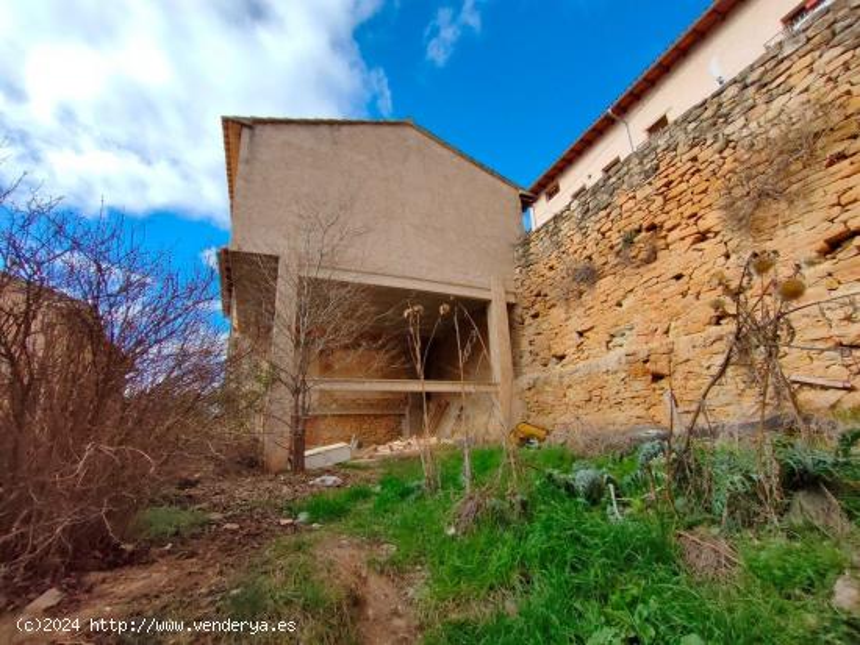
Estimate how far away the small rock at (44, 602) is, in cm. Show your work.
Edges: (25, 614), (60, 589)
Actual size ~ 20.1 cm
Size in the image = sqrt((60 - 25)**2 + (614 - 589)**2) = 43 px
Focal length ~ 390 px
Distance from the camera = focal length * actual size / size in the image = 390 * 20.1 / 43 = 182.3 cm
